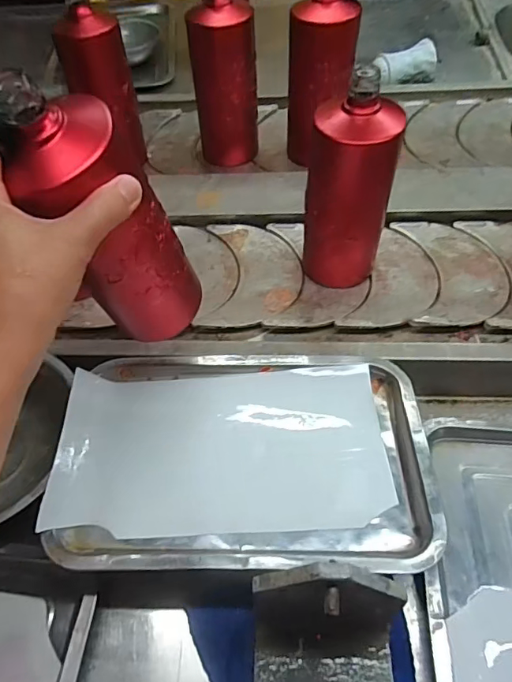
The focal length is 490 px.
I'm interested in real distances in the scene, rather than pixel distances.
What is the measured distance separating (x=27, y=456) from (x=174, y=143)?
1.746 ft

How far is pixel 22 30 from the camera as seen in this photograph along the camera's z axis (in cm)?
94.9

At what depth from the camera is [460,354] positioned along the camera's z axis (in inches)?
19.48

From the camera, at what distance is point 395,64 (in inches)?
34.60

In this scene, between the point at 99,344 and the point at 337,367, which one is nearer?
the point at 337,367

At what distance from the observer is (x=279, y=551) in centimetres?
35.3

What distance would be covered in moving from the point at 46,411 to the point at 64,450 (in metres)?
0.081

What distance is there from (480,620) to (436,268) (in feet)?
1.236

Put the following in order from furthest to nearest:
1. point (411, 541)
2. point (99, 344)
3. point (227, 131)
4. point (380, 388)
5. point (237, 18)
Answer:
point (227, 131), point (237, 18), point (99, 344), point (380, 388), point (411, 541)

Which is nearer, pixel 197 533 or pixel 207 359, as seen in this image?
pixel 197 533

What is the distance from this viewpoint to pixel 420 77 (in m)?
0.872

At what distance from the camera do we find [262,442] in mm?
426

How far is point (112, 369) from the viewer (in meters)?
0.468

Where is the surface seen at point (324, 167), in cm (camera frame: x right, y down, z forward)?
(6.4, -16.1, 48.8)

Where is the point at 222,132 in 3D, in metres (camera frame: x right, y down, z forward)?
(-0.046, -0.279, 0.701)

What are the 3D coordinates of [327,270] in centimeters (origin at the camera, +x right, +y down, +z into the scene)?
(7.9, -7.6, 56.5)

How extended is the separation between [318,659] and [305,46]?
0.650 m

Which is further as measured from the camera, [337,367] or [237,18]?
[237,18]

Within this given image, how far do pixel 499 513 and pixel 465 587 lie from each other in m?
0.076

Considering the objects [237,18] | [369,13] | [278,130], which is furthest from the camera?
[369,13]

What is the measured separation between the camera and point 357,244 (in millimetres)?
547

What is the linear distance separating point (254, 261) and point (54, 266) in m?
0.360

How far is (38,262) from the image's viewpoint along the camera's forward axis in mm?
271
